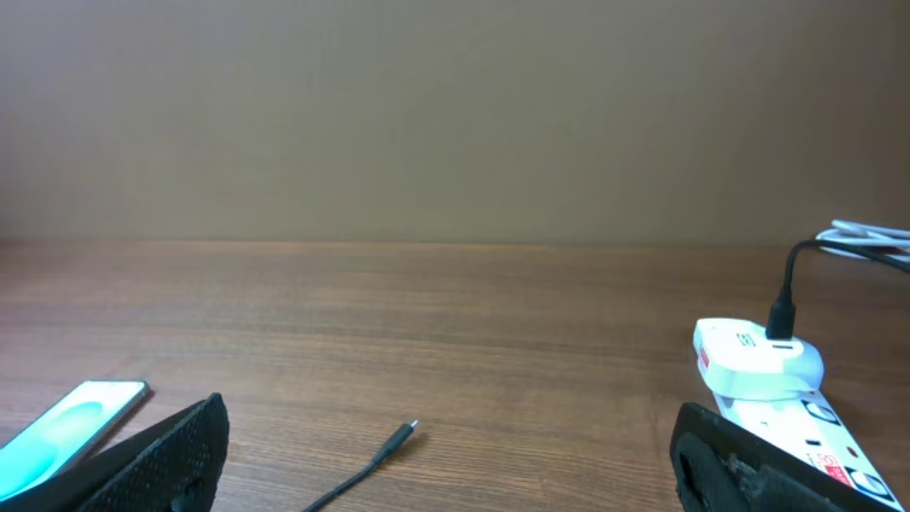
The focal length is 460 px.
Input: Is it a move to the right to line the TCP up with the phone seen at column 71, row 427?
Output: no
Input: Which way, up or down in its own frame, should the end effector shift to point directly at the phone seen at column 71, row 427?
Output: Move the gripper down.
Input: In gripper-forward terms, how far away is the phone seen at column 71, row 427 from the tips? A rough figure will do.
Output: 8 inches from the fingertips.
